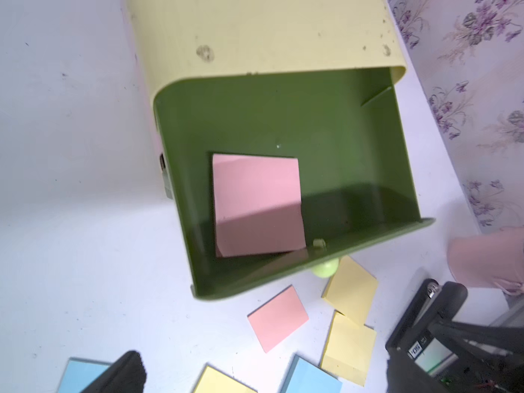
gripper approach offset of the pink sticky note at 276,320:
19 centimetres
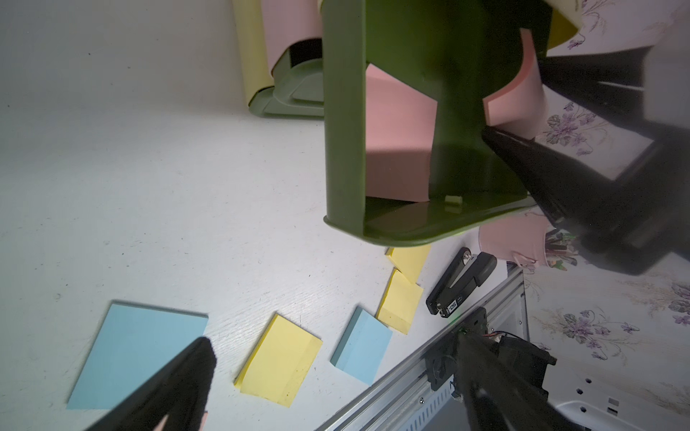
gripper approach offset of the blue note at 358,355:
15 centimetres
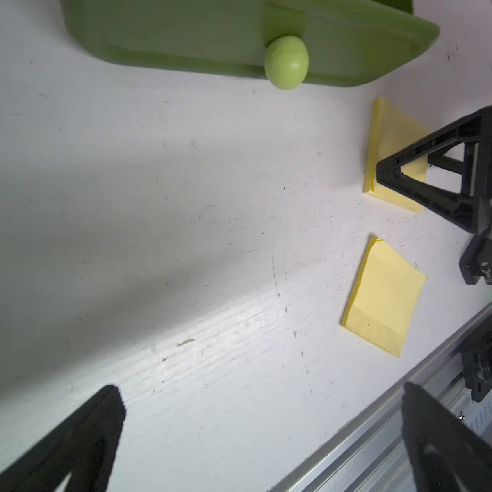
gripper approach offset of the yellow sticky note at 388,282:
14 centimetres
